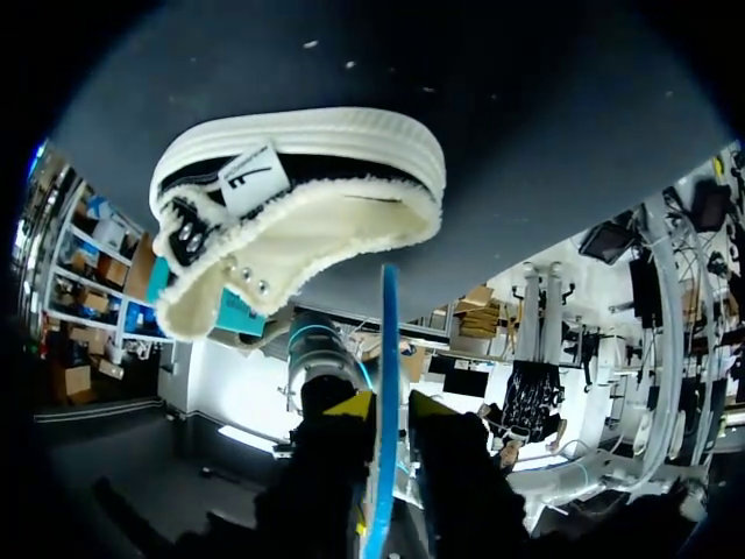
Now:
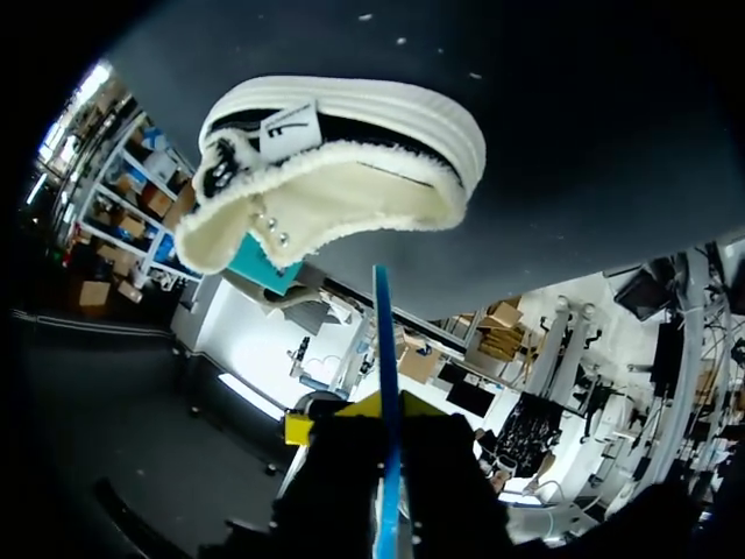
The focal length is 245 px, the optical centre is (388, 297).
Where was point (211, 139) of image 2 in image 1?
[164, 199]
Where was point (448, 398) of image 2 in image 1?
[444, 389]
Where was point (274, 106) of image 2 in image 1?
[227, 153]
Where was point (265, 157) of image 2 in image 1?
[235, 211]
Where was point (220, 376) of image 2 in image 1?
[220, 430]
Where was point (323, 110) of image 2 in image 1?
[282, 149]
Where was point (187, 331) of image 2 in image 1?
[176, 394]
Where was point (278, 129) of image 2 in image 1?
[240, 178]
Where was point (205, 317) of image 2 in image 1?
[188, 375]
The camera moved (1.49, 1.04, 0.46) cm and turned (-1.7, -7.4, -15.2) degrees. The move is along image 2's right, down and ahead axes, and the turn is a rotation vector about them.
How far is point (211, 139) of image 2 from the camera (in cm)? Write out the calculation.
Match in image 1: (164, 199)
Lens distortion: too large to triangulate
Estimated depth ≈ 12.6 cm
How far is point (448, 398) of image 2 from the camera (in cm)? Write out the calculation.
Match in image 1: (444, 389)
Lens distortion: too large to triangulate
Estimated depth ≈ 304.6 cm
